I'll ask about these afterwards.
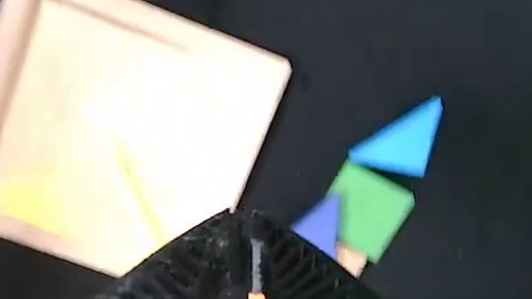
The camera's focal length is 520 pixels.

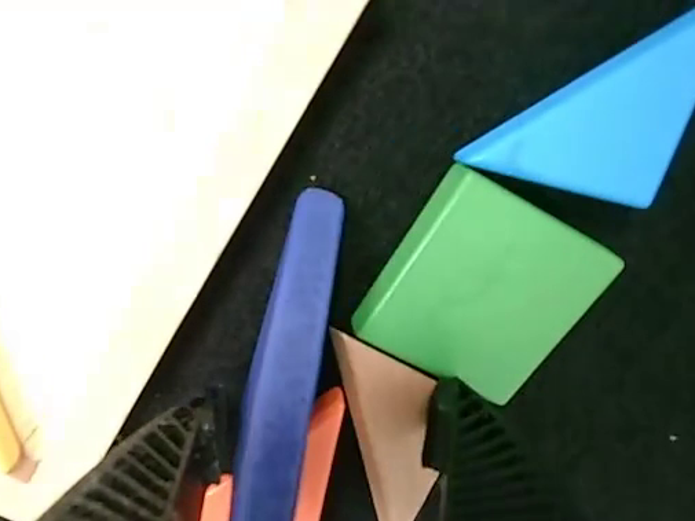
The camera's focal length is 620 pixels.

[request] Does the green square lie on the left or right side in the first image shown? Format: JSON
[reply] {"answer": "right"}
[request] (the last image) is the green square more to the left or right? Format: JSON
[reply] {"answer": "right"}
